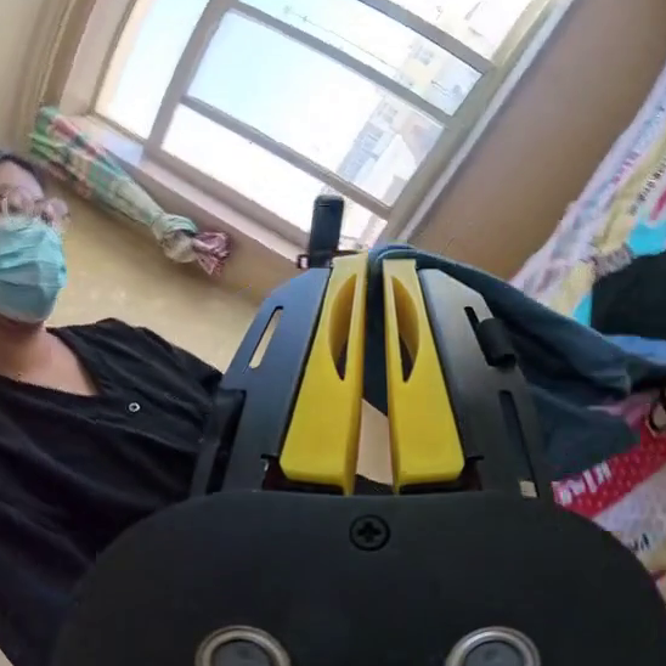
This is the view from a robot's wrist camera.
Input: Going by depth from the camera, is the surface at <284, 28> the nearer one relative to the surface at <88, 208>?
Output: Yes.
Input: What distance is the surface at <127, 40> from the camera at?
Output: Approximately 1.31 m.
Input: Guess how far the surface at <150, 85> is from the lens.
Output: Approximately 1.43 m.
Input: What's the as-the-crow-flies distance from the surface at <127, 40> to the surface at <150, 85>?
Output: Approximately 0.38 m.
